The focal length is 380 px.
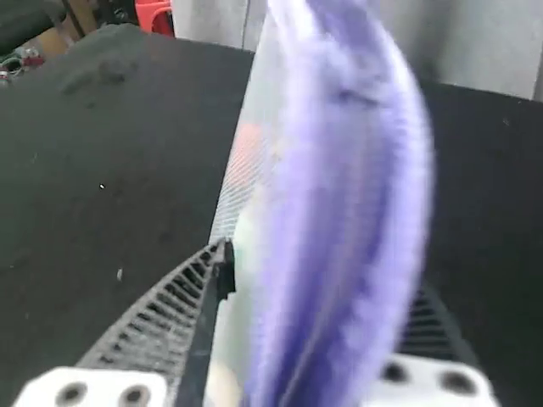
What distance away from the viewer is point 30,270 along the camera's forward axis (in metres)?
0.301

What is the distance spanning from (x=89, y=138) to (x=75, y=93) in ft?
0.344

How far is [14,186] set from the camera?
0.370 meters

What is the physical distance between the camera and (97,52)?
53.8cm

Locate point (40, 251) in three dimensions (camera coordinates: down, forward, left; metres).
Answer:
(0.039, 0.313, 0.194)

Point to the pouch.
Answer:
[339, 169]

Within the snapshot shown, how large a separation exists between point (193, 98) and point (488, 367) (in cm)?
37.0

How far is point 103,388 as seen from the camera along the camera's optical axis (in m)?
0.074

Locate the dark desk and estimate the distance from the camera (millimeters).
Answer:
(102, 127), 417 millimeters

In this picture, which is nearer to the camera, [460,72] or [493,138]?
[493,138]

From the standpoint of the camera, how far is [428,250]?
26.7 cm

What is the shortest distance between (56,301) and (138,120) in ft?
0.693

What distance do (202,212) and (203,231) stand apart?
0.021 metres

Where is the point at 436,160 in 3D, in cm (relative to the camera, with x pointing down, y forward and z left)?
(-3.6, 32.1, -13.3)

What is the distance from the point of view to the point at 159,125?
406 millimetres

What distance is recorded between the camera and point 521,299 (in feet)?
0.782

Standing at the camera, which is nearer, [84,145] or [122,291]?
[122,291]

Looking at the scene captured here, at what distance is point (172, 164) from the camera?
36.2cm

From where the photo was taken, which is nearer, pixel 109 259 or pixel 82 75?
pixel 109 259
